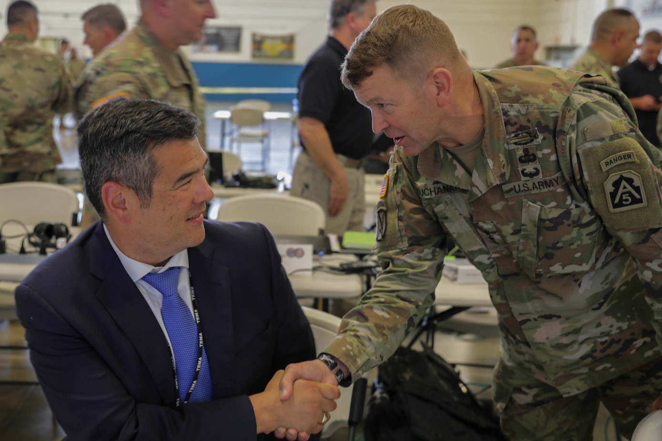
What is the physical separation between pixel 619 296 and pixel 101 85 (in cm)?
174

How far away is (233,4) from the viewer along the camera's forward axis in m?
12.6

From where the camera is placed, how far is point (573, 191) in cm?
130

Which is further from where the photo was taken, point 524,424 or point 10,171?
point 10,171

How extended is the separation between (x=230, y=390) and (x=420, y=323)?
1.72 m

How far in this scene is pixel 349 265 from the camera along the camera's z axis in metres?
2.42

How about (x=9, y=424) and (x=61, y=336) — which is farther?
(x=9, y=424)

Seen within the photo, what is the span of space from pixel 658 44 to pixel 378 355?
4999 mm

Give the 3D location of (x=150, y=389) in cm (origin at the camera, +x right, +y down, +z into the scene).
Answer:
(-37, 34, 128)

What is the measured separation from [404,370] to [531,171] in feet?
3.54

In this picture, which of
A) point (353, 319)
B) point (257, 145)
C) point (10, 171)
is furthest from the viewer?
point (257, 145)

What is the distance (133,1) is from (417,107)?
481 inches

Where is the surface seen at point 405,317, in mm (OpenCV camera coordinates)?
(176, 228, 1474)

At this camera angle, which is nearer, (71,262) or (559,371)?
(71,262)

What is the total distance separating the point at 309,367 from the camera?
133 cm

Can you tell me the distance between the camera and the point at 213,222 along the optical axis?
1.50 m

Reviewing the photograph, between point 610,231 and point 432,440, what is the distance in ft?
3.00

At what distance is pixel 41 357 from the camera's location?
3.95 ft

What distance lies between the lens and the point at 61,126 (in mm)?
10199

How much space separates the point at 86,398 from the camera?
3.87 feet

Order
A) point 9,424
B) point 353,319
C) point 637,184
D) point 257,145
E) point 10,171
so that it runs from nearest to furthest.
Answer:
point 637,184
point 353,319
point 9,424
point 10,171
point 257,145

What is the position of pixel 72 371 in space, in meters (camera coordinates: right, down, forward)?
(-0.49, 0.29, 1.19)

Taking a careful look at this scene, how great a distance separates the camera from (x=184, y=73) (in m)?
2.37
